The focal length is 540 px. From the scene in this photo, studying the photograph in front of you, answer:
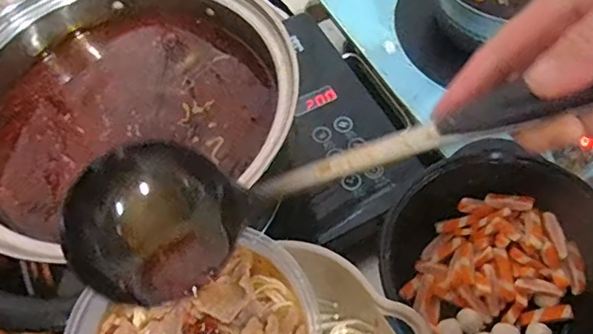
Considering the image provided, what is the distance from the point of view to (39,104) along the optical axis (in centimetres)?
49.5

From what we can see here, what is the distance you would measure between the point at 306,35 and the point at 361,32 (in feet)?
0.217

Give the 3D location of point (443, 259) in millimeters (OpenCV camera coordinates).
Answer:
(132, 83, 472)

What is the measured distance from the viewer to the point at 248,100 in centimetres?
47.8

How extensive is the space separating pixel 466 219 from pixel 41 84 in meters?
0.404

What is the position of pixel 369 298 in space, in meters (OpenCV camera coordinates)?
(0.054, 0.097, 0.393)

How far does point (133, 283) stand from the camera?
0.296m

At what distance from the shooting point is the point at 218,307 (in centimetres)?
32.3

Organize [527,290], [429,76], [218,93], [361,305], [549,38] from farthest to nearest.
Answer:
[429,76] → [218,93] → [527,290] → [361,305] → [549,38]

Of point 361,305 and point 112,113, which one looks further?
point 112,113

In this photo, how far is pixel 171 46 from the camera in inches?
20.21

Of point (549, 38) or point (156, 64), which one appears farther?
point (156, 64)

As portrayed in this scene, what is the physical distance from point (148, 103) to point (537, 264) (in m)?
0.366

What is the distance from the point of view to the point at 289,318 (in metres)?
0.320

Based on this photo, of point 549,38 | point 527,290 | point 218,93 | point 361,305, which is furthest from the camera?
point 218,93

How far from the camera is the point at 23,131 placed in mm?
480

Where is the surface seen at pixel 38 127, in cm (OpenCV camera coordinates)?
(-21.9, -3.3, 48.2)

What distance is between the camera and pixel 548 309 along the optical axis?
0.436 meters

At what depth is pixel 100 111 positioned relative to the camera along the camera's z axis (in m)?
0.488

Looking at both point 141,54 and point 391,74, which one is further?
point 391,74

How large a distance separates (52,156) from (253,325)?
0.832ft

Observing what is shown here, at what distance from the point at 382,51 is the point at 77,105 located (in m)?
0.330

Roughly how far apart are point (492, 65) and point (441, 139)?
4.1 centimetres
